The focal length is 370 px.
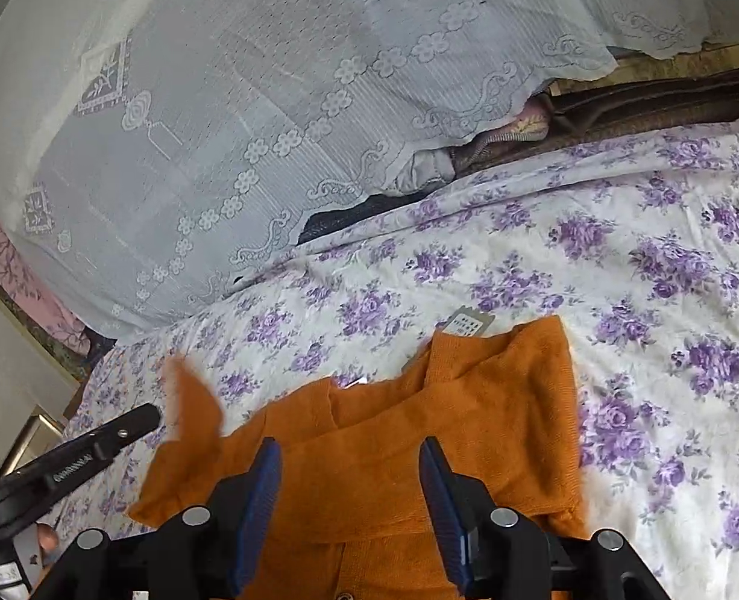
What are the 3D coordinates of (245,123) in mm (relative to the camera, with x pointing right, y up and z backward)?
(-202, 304, -549)

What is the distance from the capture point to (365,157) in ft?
1.80

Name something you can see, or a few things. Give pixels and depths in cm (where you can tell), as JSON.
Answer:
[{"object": "raised sleeve", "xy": [193, 405]}, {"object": "orange knit cardigan", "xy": [475, 418], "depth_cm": 21.8}, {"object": "floral bedsheet", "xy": [709, 304]}, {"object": "white lace cover", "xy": [260, 99]}]

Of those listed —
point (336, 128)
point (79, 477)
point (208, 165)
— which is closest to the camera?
point (79, 477)

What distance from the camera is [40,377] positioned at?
1183 millimetres

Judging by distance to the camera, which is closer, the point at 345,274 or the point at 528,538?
the point at 528,538

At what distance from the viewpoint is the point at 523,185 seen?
0.34 m

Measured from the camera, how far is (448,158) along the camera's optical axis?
52.3 centimetres

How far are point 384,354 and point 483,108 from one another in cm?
35.6

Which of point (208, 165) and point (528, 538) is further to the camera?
point (208, 165)

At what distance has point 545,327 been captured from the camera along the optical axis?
228mm

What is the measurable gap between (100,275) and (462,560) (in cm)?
102.6

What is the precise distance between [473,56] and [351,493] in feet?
1.66

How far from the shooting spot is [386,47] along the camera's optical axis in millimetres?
421

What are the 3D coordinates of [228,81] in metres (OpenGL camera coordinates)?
(-0.223, 0.370, -0.502)

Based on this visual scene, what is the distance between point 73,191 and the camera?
63.1 centimetres

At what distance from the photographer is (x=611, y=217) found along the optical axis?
0.27 meters

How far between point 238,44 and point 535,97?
1.477ft
